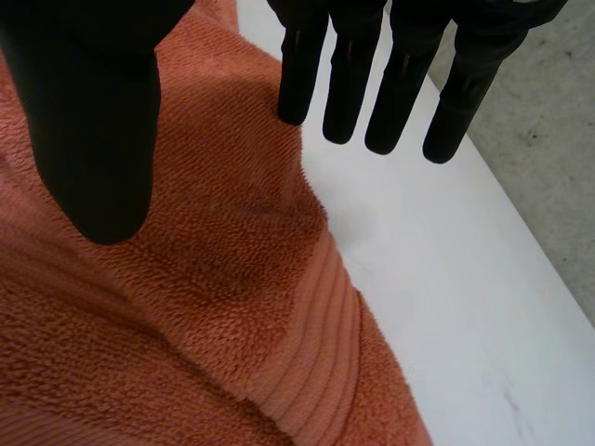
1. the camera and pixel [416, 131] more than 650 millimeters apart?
nope
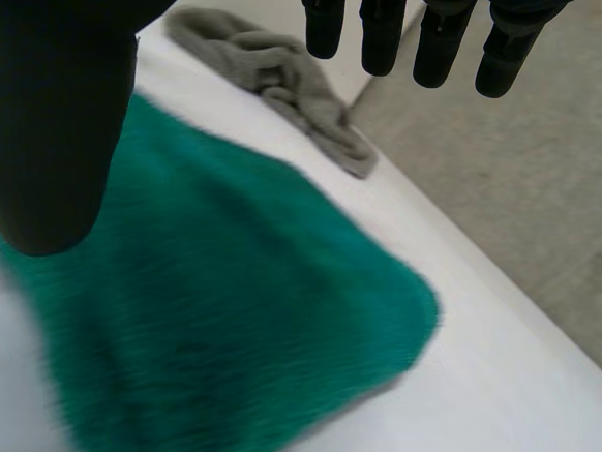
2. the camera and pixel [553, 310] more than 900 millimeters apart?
nope
